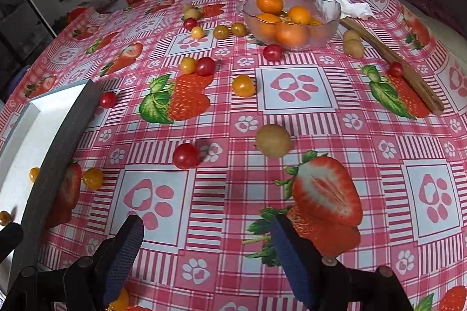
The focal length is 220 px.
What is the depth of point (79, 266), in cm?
6.5
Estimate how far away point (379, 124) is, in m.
0.14
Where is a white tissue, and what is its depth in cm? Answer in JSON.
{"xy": [347, 4], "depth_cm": 20.6}
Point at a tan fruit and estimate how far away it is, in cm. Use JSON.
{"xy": [273, 141], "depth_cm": 14.4}
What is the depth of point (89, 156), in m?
0.22
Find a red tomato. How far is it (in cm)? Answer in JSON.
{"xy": [186, 156], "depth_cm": 16.2}
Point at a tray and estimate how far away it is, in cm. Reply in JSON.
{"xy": [51, 165], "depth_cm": 19.2}
